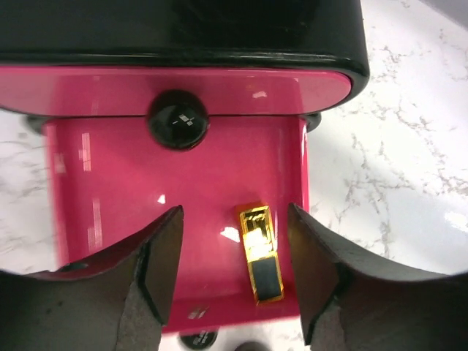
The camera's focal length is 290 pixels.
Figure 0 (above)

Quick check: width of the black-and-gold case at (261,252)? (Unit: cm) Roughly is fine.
Roughly 2 centimetres
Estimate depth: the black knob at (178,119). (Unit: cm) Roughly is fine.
Roughly 13 centimetres
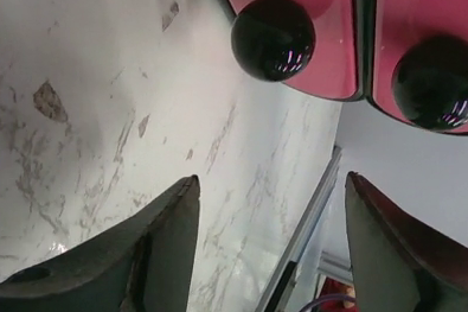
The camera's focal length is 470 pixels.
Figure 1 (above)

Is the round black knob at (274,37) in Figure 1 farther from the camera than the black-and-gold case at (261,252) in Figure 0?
No
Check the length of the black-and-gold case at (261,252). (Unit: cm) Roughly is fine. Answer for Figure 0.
Roughly 7 centimetres
